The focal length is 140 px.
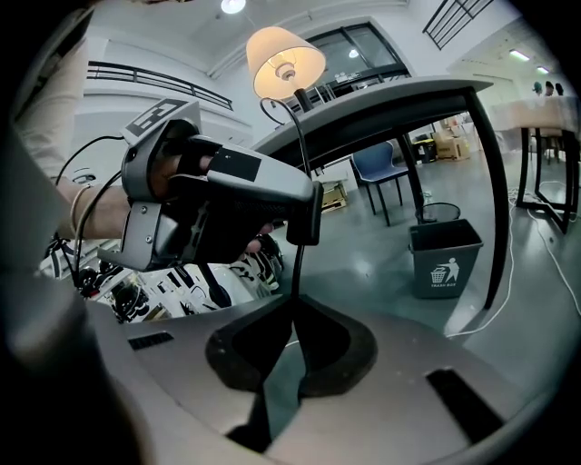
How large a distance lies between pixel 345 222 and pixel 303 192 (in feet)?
5.15

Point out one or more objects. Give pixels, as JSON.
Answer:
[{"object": "grey bin", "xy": [446, 257]}, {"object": "cord", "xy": [298, 272]}]

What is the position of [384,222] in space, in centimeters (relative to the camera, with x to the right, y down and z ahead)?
(83.2, -4.4, 113.2)

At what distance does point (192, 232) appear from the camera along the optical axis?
0.366ft

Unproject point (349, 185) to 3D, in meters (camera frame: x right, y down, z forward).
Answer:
(1.175, -0.901, 2.757)

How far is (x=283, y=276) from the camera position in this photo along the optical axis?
44.18 inches

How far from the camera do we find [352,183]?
271.7cm

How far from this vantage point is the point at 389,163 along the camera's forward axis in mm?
1162

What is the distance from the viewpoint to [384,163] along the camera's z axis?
1174 mm

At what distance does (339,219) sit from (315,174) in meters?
1.85

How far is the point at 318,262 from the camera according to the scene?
1.08m

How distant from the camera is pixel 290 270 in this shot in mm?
1177

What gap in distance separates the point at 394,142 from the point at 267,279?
13.084 ft

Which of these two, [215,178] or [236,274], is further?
[236,274]

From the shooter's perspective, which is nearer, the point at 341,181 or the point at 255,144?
the point at 255,144

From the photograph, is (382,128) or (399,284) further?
(399,284)

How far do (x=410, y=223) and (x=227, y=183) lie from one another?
1297mm

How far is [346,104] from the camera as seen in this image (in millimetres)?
168
